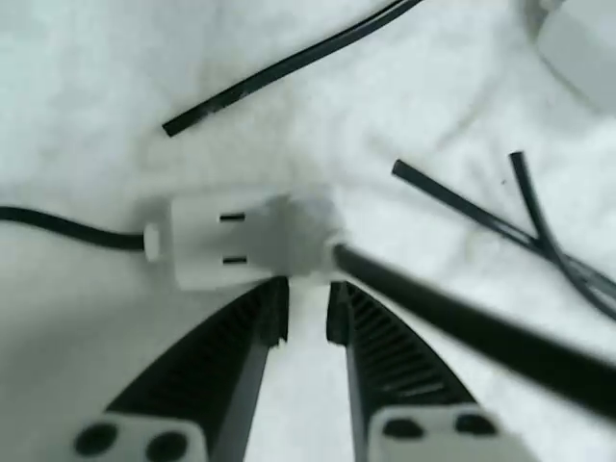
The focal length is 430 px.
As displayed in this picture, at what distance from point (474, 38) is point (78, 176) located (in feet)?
0.42

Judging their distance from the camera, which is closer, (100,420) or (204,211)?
(100,420)

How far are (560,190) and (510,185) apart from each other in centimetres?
1.7

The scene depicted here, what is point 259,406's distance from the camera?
0.13 m

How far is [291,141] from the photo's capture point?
13.3 cm

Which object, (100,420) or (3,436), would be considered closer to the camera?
(100,420)

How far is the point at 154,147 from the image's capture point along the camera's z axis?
0.424 ft

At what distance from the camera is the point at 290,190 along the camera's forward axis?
132mm

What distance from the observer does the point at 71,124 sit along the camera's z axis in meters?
0.13

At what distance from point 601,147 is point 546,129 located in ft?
0.07

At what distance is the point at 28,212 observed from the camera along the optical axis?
125 mm

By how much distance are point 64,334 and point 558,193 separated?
15.7 cm

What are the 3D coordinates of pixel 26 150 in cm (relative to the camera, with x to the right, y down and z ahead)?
(-8.4, -2.3, 12.6)

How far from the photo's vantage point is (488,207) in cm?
13.8

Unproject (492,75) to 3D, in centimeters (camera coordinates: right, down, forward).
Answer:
(5.6, -5.0, 13.9)

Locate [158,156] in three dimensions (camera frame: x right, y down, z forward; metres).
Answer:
(-0.047, -0.022, 0.129)

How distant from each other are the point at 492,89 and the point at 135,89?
0.11 m

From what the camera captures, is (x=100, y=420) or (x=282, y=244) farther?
(x=282, y=244)

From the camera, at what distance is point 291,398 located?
5.20 inches

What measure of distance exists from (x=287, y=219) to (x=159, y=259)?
0.130ft

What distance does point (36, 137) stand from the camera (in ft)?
0.41
